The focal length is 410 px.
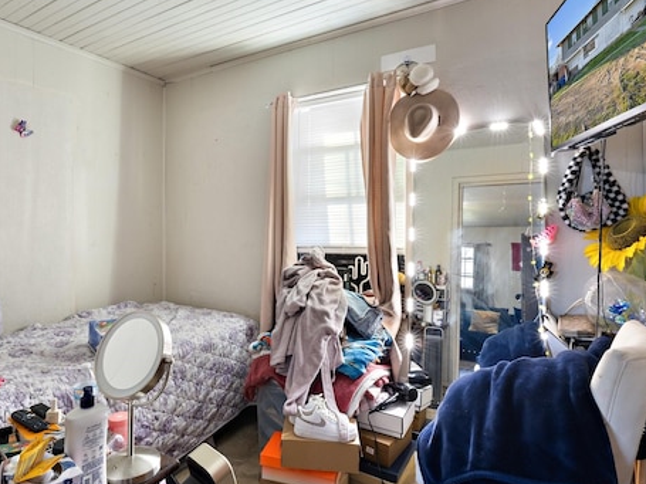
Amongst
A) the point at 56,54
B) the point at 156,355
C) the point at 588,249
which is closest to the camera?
the point at 156,355

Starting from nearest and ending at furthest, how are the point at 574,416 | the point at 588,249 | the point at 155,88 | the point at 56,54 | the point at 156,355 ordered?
the point at 156,355
the point at 574,416
the point at 588,249
the point at 56,54
the point at 155,88

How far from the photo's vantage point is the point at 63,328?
2468mm

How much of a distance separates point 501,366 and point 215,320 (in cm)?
190

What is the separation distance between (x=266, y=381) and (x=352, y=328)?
1.88ft

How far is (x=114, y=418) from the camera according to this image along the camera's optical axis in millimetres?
1074

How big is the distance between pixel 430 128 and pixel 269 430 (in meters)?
1.92

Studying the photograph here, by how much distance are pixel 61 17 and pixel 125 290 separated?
79.3 inches

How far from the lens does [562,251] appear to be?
216 cm

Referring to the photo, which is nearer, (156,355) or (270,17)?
(156,355)

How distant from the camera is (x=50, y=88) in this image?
105 inches

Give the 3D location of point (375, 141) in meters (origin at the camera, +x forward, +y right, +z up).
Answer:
(2.55, 0.31, 0.63)

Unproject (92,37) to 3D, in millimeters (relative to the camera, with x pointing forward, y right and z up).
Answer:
(2686, -1623, 1441)

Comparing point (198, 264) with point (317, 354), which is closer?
point (317, 354)

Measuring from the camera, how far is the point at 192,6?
93.6 inches

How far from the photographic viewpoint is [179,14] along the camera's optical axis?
2.47 m

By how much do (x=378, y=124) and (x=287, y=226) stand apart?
0.90 metres

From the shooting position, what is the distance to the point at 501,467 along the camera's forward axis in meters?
1.31

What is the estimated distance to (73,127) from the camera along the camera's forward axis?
282 cm

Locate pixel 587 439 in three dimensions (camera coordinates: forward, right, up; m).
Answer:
(1.28, 0.76, -0.57)

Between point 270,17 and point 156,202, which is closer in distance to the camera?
point 270,17

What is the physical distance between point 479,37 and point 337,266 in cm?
162

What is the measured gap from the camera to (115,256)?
3161 mm
